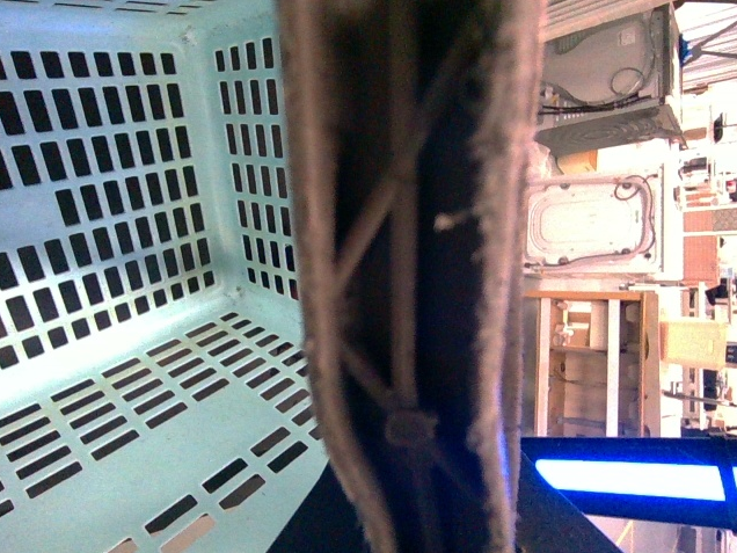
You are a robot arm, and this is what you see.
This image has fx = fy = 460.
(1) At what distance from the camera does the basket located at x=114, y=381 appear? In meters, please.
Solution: The range from the camera to the basket located at x=114, y=381 is 0.302 m.
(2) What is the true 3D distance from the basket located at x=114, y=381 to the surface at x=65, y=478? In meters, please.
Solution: Straight-line distance, the basket located at x=114, y=381 to the surface at x=65, y=478: 0.075 m.
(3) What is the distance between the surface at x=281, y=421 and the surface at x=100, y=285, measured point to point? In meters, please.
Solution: The Euclidean distance from the surface at x=281, y=421 to the surface at x=100, y=285 measures 0.152 m.
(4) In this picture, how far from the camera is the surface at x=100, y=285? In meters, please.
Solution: The depth at the surface at x=100, y=285 is 0.303 m.
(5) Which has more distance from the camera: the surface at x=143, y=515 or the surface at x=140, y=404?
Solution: Of the surface at x=140, y=404 and the surface at x=143, y=515, the one sitting further away is the surface at x=140, y=404.
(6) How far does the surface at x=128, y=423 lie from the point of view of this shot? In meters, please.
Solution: The surface at x=128, y=423 sits 0.271 m from the camera.
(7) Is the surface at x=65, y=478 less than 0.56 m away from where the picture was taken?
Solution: yes
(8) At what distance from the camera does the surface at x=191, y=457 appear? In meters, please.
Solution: Relative to the camera, the surface at x=191, y=457 sits at a depth of 0.251 m.
